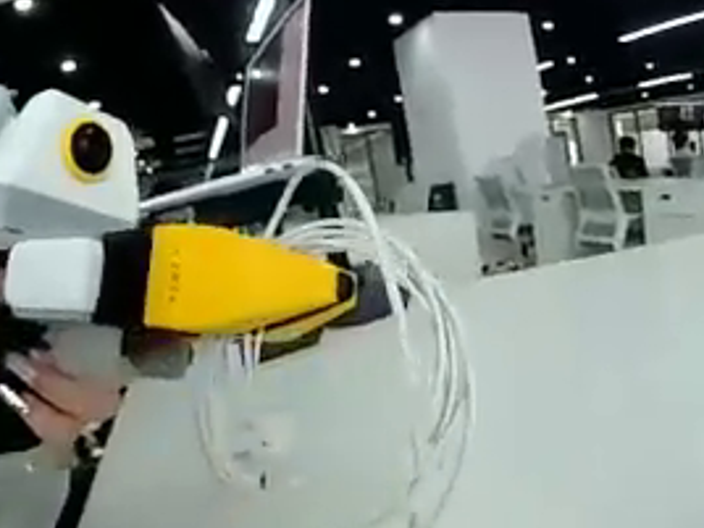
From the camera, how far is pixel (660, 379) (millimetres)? 290 millimetres
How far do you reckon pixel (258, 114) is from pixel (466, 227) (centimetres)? 147.2 centimetres
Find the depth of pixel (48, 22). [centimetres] 346.7 centimetres
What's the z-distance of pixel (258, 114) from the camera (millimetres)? 902 millimetres
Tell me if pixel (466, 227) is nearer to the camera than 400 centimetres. yes
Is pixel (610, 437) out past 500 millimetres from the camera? no
